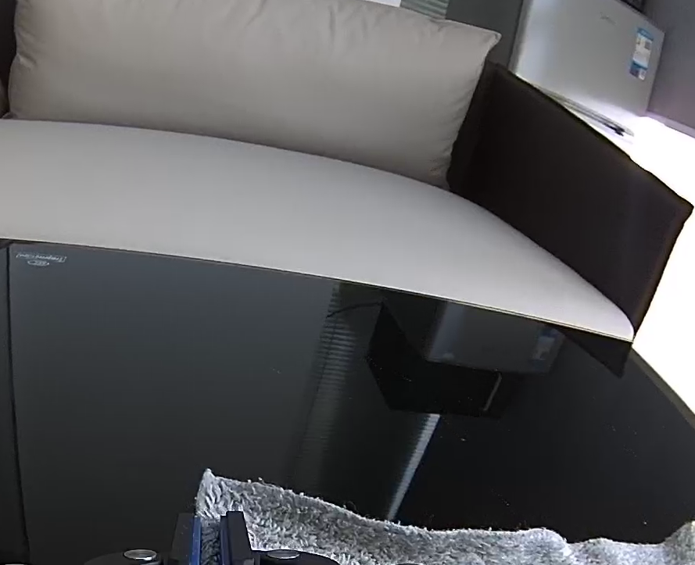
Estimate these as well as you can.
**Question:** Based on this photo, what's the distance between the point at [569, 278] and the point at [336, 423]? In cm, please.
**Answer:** around 68.1 centimeters

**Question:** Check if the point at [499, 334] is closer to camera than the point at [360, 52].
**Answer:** yes

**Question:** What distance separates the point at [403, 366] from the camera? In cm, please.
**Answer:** around 36.1 centimeters

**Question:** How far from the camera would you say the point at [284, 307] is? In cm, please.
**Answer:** around 38.7 centimeters

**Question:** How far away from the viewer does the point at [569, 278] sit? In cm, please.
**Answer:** around 86.4 centimeters

